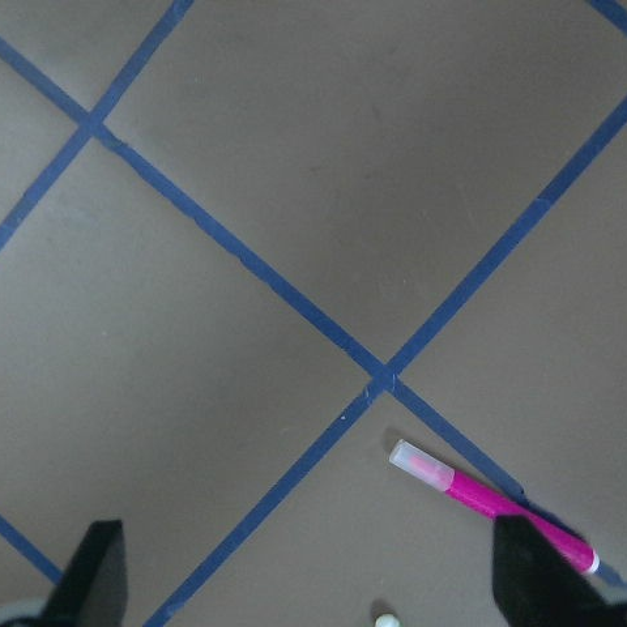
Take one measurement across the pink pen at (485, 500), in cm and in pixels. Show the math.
True size ≈ 13.8 cm
Endpoints: (395, 449), (598, 565)
Size in the image = √((598 − 395)² + (565 − 449)²) = 234 px
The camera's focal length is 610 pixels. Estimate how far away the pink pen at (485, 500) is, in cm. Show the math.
Depth = focal length × true size / size in the image = 610 × 13.8 / 234 = 36.0 cm
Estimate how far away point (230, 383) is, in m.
0.380
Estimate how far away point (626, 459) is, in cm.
35.8
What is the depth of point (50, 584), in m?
0.404
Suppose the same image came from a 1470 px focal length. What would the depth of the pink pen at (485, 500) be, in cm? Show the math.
Depth = focal length × true size / size in the image = 1470 × 13.8 / 234 = 86.7 cm
